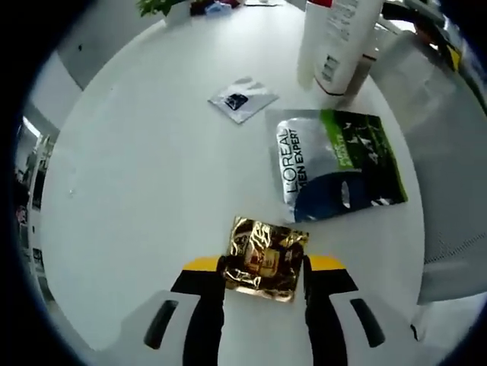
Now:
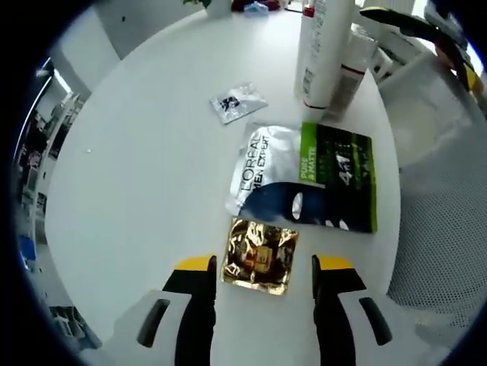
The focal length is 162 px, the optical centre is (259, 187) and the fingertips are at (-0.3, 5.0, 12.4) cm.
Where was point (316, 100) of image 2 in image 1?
[338, 86]
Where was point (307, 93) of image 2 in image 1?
[329, 81]
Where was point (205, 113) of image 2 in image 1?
[210, 115]
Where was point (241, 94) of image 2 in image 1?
[245, 90]
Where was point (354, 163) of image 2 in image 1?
[375, 143]
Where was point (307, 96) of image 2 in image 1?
[328, 84]
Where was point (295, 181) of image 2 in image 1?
[337, 171]
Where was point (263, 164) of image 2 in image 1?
[302, 159]
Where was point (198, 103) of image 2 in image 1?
[196, 105]
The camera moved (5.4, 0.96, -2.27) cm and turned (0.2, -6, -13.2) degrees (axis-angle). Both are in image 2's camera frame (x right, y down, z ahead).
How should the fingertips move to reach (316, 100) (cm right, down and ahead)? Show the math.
Match in image 1: (338, 86)
Lens distortion: too large to triangulate
Estimated depth ≈ 13.5 cm
Right of the camera ≈ 5.7 cm
Down from the camera ≈ -8.6 cm
Offset = (right, down, depth) - fingertips = (5.7, -8.6, 13.5) - (-0.3, 5.0, 12.4) = (6.0, -13.6, 1.1) cm
Would closing now pinch that exact spot? no
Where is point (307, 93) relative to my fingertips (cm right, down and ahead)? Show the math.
Match in image 1: (329, 81)
Lens distortion: too large to triangulate
Estimated depth ≈ 13.4 cm
Right of the camera ≈ 4.7 cm
Down from the camera ≈ -9.2 cm
Offset = (right, down, depth) - fingertips = (4.7, -9.2, 13.4) - (-0.3, 5.0, 12.4) = (5.0, -14.2, 1.0) cm
Would closing now pinch that exact spot? no
